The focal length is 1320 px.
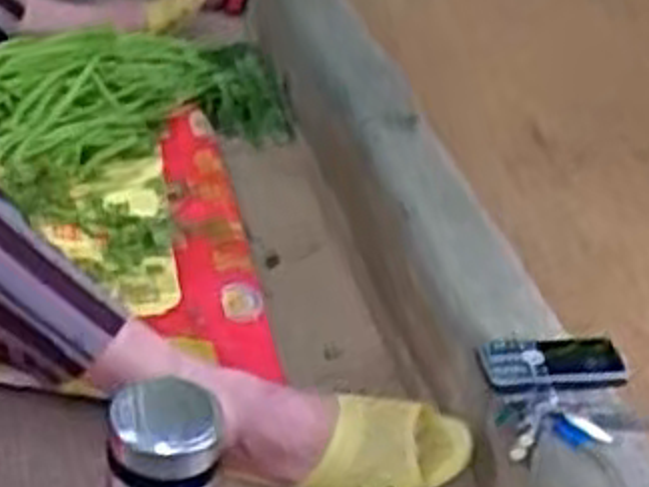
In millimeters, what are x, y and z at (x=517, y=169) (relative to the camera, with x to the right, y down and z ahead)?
(220, -85, 1559)

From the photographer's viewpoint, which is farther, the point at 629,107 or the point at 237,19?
the point at 237,19

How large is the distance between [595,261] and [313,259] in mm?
307

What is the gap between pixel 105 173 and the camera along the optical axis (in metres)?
1.615

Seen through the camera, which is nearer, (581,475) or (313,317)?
(581,475)

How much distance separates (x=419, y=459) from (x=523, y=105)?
585 millimetres

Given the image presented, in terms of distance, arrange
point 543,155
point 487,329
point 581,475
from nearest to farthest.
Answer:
point 581,475 < point 487,329 < point 543,155

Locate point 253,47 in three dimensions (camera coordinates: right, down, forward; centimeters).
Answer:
(-10.0, -27.3, 183.8)

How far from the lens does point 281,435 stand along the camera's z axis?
1.163 meters

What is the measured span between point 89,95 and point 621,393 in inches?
30.96

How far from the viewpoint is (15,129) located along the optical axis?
5.347 ft

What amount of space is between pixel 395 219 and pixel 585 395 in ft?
1.158

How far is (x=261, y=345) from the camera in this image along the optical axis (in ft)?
4.454

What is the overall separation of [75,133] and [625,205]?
0.658 metres

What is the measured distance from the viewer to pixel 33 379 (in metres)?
1.240

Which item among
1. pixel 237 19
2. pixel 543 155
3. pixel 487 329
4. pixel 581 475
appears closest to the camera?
pixel 581 475

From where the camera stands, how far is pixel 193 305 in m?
1.408

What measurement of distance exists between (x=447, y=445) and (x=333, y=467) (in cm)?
10.0

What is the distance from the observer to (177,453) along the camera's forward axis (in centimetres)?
91.0

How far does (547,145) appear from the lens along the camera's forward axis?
1.582 m

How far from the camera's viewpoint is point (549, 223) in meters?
1.521

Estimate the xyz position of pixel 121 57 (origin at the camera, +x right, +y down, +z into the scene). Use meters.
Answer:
(-0.253, -0.232, 1.628)

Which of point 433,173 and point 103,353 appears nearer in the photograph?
point 103,353
